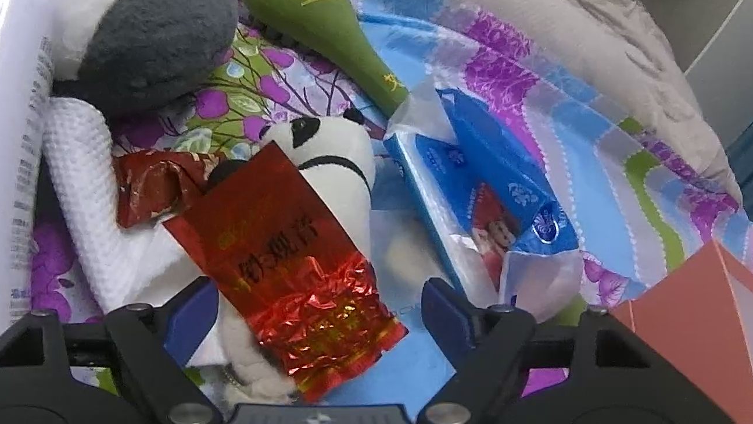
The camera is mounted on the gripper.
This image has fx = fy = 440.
1. Can you estimate how wide the red foil tea packet at (268, 240) actually is?
around 5.5 cm
2. Checking: how far is the red foil tea packet at (268, 240) from the white towel at (139, 264)?
around 5.7 cm
3. Given the small panda plush at (333, 148) and the red foil tea packet at (268, 240), return the one farther from the camera.
the small panda plush
